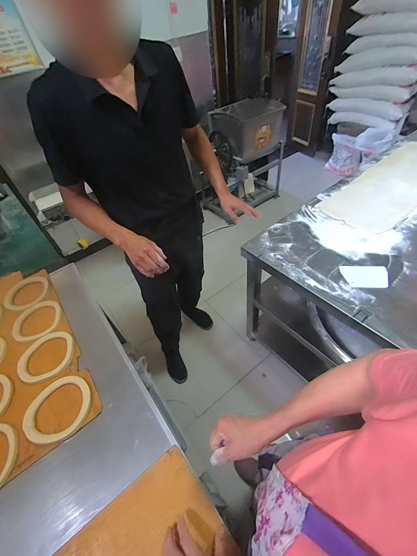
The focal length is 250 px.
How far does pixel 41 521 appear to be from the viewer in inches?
21.06

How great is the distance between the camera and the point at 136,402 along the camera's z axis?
657 millimetres

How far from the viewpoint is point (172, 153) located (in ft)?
2.69

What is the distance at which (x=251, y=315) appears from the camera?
1427 mm

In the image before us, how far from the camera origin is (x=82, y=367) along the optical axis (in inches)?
29.20

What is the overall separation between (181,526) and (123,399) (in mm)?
305

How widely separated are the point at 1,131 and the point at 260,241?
6.745ft

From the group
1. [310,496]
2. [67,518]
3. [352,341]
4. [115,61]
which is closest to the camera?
[310,496]

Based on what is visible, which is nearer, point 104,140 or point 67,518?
point 67,518

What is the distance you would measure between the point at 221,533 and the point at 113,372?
1.444 feet

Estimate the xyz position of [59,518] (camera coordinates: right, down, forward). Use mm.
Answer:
(-322, 517, 536)

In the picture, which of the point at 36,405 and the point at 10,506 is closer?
the point at 10,506

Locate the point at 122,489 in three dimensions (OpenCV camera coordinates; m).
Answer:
(-0.197, 0.481, 0.567)

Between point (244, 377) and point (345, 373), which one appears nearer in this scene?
point (345, 373)

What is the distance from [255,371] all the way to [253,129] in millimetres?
2002

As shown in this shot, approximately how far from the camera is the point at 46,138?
668mm

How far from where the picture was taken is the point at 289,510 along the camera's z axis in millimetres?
255

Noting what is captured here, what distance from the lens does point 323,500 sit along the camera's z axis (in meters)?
0.23

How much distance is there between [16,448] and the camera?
615 mm

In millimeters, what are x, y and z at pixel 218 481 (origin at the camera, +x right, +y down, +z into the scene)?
(47, 983, 1200)

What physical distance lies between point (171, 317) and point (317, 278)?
2.280 ft

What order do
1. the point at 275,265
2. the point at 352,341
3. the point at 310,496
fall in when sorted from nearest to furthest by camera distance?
the point at 310,496
the point at 275,265
the point at 352,341

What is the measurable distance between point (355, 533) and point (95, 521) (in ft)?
1.86
